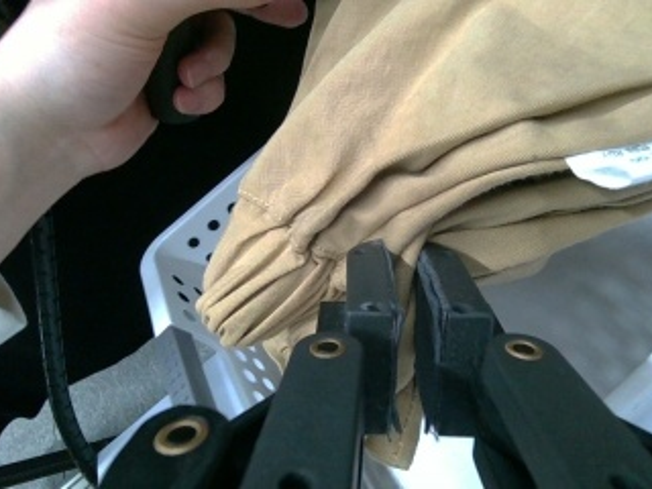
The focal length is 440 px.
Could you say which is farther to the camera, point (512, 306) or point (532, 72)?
point (512, 306)

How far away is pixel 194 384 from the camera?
188mm

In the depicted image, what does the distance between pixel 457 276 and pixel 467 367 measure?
19mm

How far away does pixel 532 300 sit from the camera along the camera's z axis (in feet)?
0.725

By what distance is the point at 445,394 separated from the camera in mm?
80

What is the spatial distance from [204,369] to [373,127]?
150 mm

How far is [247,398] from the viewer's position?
0.211 m

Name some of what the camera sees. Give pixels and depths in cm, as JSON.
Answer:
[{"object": "cloth", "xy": [453, 113], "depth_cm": 9.4}]

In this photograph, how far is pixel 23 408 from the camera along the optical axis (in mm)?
1181

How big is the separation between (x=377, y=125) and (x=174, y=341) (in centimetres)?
14.3

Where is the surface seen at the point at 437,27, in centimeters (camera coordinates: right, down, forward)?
(2.8, -5.4, 10.8)

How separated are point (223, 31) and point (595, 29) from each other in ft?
0.512

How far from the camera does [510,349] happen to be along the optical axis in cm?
6.9

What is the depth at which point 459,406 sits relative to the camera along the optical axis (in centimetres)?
8.0

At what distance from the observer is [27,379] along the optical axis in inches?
44.36

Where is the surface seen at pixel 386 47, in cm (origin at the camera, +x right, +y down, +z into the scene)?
(1.6, -5.1, 11.3)

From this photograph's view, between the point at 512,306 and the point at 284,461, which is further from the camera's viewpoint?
the point at 512,306

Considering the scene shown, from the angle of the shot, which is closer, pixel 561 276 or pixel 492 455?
pixel 492 455
